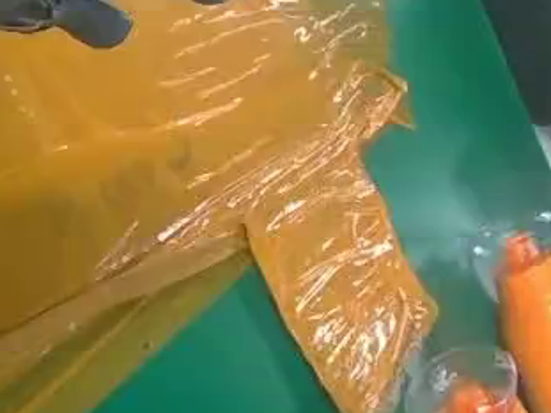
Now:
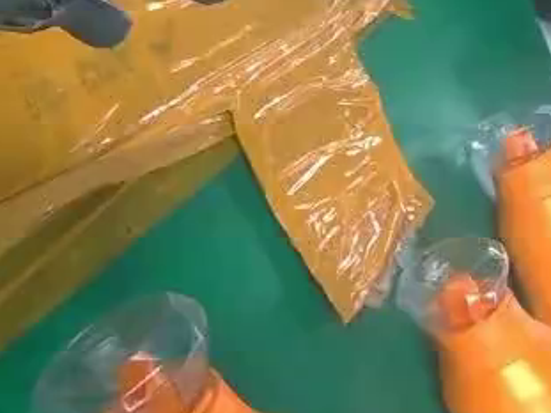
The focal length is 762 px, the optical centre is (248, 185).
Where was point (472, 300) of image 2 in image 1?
[481, 411]
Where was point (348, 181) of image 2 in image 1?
[356, 291]
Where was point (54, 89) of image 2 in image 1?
[78, 208]
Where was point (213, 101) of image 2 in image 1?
[227, 215]
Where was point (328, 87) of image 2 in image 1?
[337, 197]
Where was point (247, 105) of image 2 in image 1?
[259, 217]
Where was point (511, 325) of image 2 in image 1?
out of view
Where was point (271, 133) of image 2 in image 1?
[283, 245]
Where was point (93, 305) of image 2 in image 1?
out of view
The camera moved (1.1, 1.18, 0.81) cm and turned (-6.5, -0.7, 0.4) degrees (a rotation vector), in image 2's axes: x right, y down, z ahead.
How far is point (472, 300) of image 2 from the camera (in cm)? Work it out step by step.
In image 1: (481, 411)
Lens distortion: small
With the camera's turn undone = (481, 411) rotated by (6.5, 0.7, -0.4) degrees = (486, 319)
Shift in y = 319 - 300 = 19 px
Pixels from centre = 319 - 185 = 134 px
Depth = (focal length · move down - pixels from centre · move ahead) / shift = (762 · 1.18 - 134 · 0.81) / 19 = (899.16 - 108.54) / 19 = 790.62 / 19 = 41.6 cm
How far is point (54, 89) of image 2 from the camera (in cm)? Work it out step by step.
In image 1: (78, 208)
Lens distortion: small
With the camera's turn undone = (78, 208) rotated by (6.5, 0.7, -0.4) degrees = (87, 123)
Shift in y = 123 - 89 = 34 px
Pixels from centre = 123 - 185 = -62 px
Depth = (focal length · move down - pixels from centre · move ahead) / shift = (762 · 1.18 - (-62) · 0.81) / 34 = (899.16 - (-50.22)) / 34 = 949.38 / 34 = 27.9 cm
